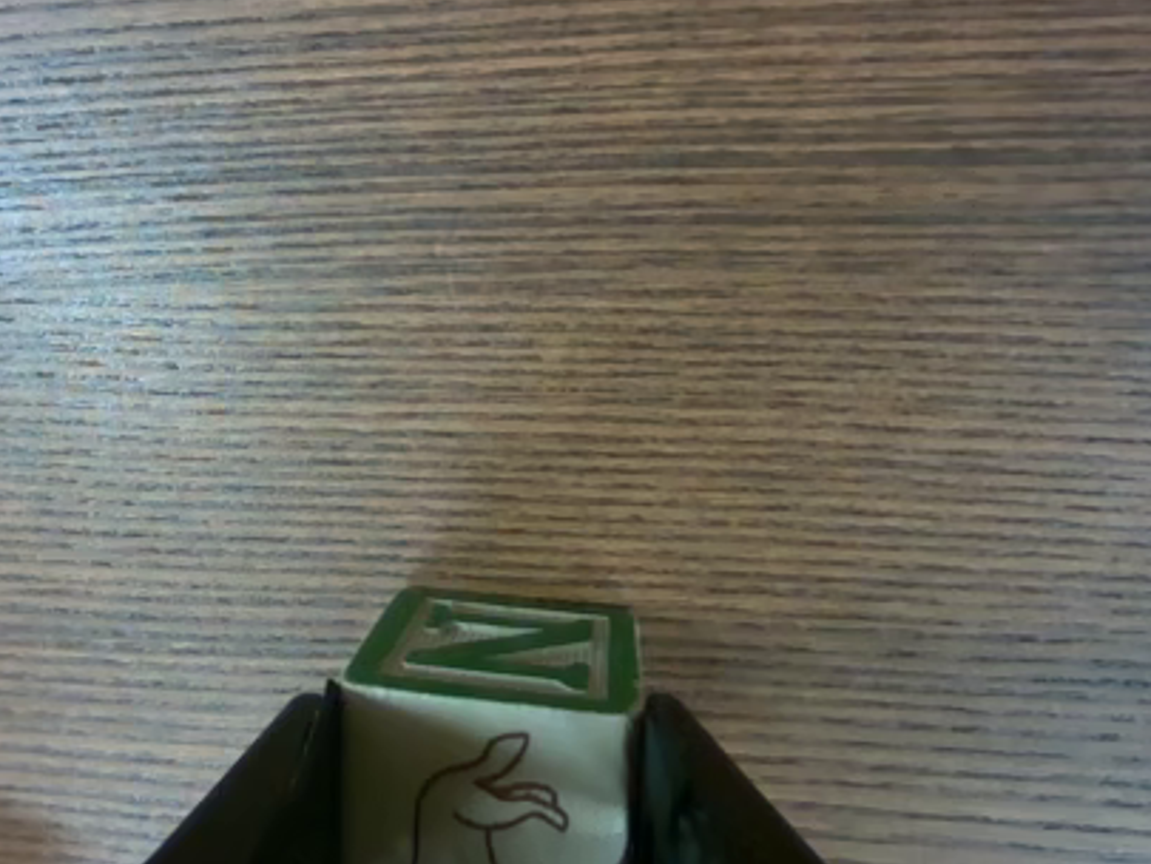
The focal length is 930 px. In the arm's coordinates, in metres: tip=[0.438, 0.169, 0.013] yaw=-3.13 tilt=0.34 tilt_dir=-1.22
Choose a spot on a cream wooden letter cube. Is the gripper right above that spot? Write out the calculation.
Cream wooden letter cube: at (487, 675)
Going straight down, the gripper lands at: (486, 740)
Gap right in the picture: about 0.000 m
Gap up in the picture: about 0.007 m
Picture right, in the arm's axes = (cos(yaw), sin(yaw)) = (cos(-3.13), sin(-3.13)) = (-1.000, -0.012)
Picture up, in the arm's axes = (-sin(yaw), cos(yaw)) = (0.012, -1.000)
Move = gap right * picture right + gap up * picture up = 0.000 * (-1.000, -0.012) + 0.007 * (0.012, -1.000) = (0.000, -0.007) m
New position = tip + move = (0.438, 0.169) + (0.000, -0.007) = (0.438, 0.162) m
Distance to move = sqrt(0.000^2 + (-0.007)^2) = 0.007 m
Lined up (within 0.02 m)? 0.007 < 0.02, so yes
